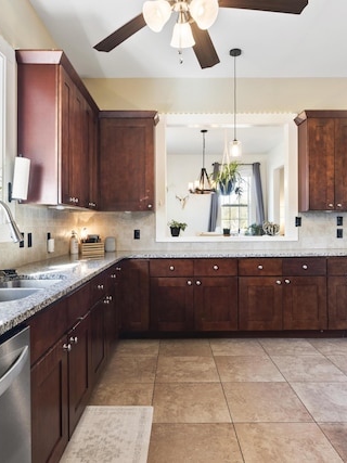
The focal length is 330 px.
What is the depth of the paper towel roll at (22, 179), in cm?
229.1
